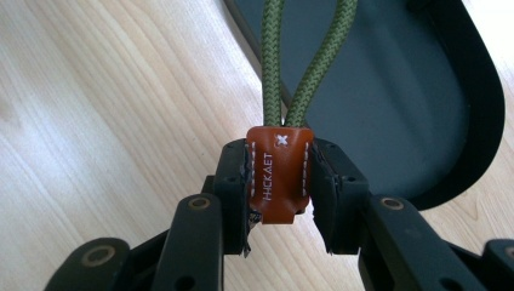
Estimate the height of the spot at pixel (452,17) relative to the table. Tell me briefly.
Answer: It's 21 mm up.
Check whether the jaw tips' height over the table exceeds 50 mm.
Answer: yes
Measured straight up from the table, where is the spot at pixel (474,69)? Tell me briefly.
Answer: Its height is 19 mm.
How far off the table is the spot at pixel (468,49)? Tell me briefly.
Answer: It's 20 mm up.
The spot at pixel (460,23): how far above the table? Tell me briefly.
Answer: Its height is 25 mm.
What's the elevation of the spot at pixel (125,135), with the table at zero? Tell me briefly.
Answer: It's 0 mm up.
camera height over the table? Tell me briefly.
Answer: It's 217 mm up.
